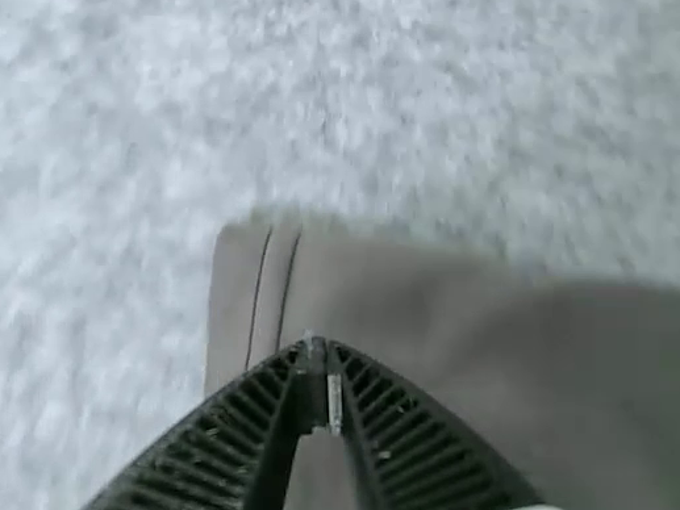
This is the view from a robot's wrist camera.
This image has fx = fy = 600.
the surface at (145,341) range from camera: 15.6 cm
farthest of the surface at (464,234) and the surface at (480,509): The surface at (464,234)
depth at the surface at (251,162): 14.9 cm
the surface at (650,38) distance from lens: 14.0 cm
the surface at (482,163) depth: 14.8 cm
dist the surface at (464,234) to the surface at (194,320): 7.3 cm
